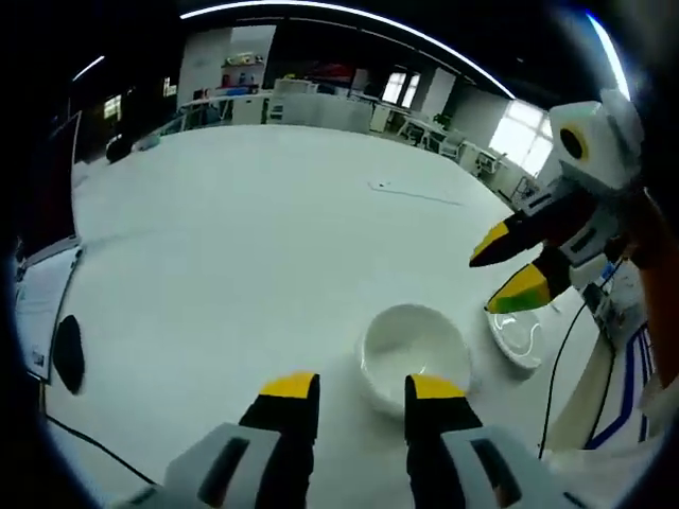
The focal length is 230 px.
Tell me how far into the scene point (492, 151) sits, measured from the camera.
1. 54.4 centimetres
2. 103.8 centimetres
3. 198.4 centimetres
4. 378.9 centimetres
4

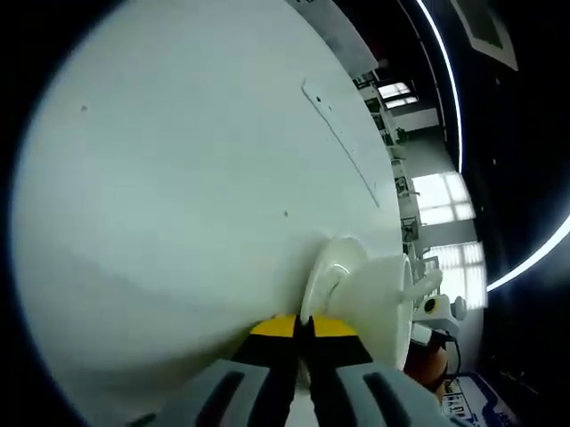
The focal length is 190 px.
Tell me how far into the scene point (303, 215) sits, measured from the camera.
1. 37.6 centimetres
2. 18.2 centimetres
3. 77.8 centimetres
2

